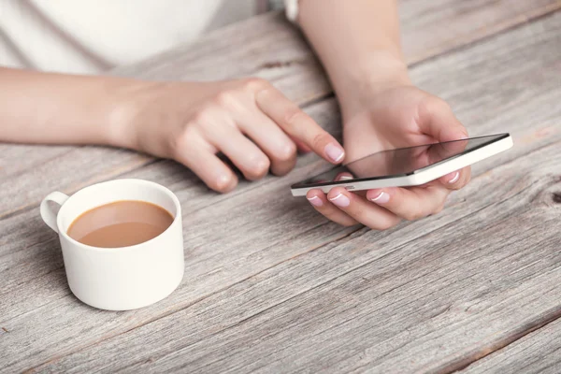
To fit around the white ceramic mug seen at [120, 264], the fingers should spread 8 cm.
The vector from the white ceramic mug seen at [120, 264] to the white smartphone seen at [407, 165] has a length of 19 cm.
At full length, the white smartphone seen at [407, 165] measures close to 14 cm.
